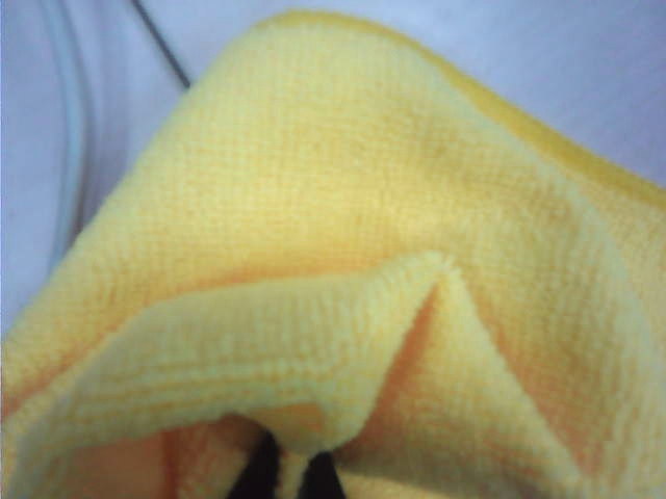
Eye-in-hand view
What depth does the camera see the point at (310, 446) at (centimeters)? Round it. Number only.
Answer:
9
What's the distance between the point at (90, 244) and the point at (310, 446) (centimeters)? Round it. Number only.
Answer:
6
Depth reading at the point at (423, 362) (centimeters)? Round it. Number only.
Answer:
10
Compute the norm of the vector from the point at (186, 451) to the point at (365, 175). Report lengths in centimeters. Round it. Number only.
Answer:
7
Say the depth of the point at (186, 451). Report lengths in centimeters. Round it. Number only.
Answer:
9
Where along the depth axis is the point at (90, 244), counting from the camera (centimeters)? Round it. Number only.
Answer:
10
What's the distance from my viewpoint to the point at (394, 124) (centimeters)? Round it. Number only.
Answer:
11
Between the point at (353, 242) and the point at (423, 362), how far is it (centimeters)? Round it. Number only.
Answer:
3
